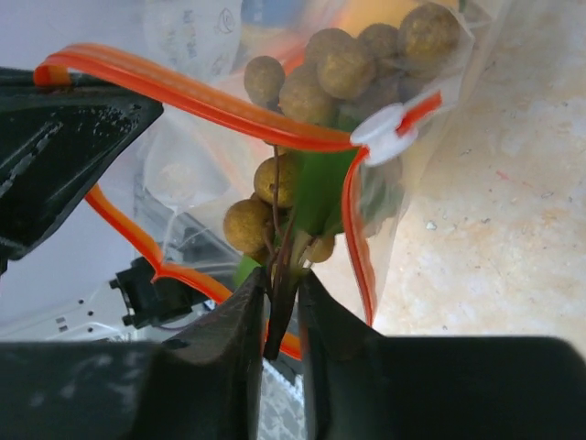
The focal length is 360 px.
Looking through the camera, point (x=562, y=146) is about 8.9in away.
Out of point (x=17, y=324) and point (x=26, y=238), the one further from the camera is point (x=17, y=324).
Point (x=26, y=238) lies at a distance from point (x=17, y=324) of about 13.1in.
